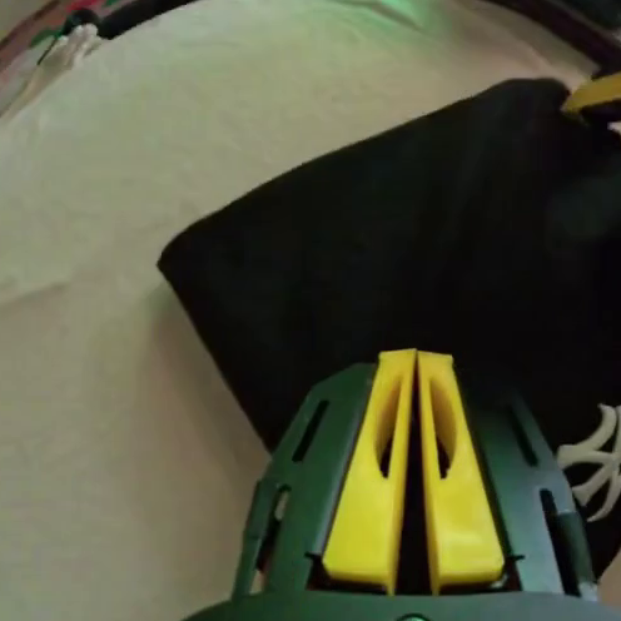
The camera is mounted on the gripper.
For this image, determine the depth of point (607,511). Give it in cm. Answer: Looks like 11.9 cm.
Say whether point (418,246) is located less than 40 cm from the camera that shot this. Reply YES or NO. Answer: YES
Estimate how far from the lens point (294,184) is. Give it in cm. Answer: Looks like 20.0 cm.
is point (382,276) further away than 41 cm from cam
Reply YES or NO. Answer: NO
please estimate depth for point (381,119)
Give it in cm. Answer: Roughly 25.2 cm from the viewpoint.
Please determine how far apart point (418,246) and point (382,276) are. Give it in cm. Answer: They're about 2.6 cm apart.
